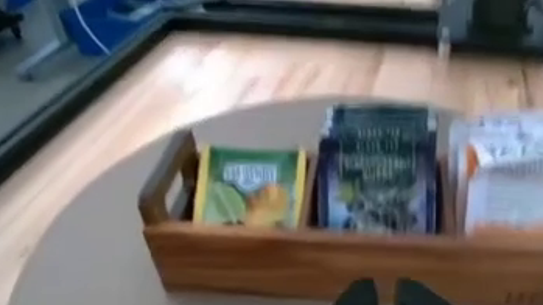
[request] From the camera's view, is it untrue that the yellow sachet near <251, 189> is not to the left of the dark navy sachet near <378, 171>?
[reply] Yes
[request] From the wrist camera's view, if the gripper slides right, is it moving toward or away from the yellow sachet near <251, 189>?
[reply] Away from
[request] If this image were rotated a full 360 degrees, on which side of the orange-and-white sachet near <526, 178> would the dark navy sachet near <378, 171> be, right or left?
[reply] Left
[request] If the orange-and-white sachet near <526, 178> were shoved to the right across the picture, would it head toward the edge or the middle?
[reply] The edge
